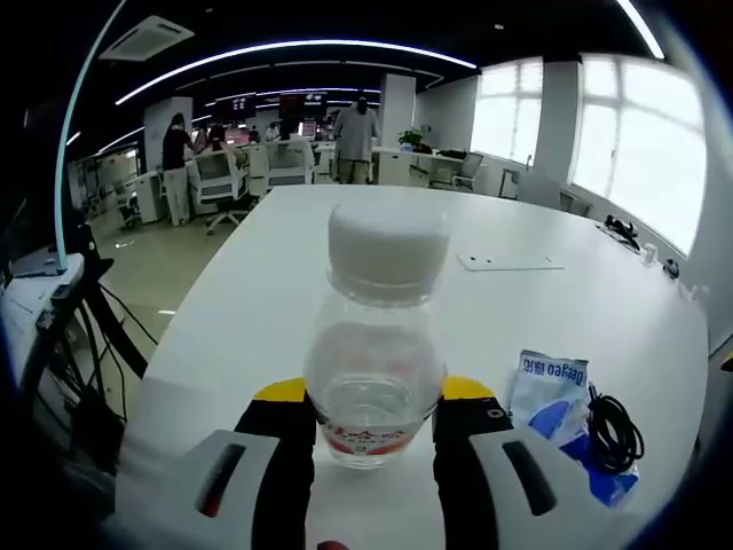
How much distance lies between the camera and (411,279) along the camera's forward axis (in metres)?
0.061

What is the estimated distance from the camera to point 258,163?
6.974ft

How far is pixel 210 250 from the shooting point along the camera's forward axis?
1.881 m

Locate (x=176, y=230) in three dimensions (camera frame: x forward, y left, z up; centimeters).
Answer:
(221.9, 239.8, 50.8)

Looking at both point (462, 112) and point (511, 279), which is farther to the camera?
point (462, 112)

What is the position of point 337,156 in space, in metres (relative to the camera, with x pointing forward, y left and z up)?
(2.455, 0.400, 1.283)

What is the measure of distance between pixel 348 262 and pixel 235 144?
2.890 m

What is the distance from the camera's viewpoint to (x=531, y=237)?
22.48 inches

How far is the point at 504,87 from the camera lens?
2540 millimetres

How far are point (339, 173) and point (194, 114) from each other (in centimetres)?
373.2

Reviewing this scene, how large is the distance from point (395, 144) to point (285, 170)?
3.798m

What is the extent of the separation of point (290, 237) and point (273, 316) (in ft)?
0.731

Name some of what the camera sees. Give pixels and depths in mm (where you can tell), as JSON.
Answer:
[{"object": "blue-and-white packet", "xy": [548, 393], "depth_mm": 175}, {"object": "coiled black cable", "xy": [614, 431]}, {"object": "flat white card", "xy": [510, 262], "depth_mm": 430}, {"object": "clear plastic bottle", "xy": [373, 367]}]

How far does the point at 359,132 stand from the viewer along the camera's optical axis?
223.1cm

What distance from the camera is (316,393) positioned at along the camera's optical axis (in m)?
0.082

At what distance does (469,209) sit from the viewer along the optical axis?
28.36 inches

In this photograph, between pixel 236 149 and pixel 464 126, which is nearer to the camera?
pixel 236 149

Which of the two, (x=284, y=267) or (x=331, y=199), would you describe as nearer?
(x=284, y=267)
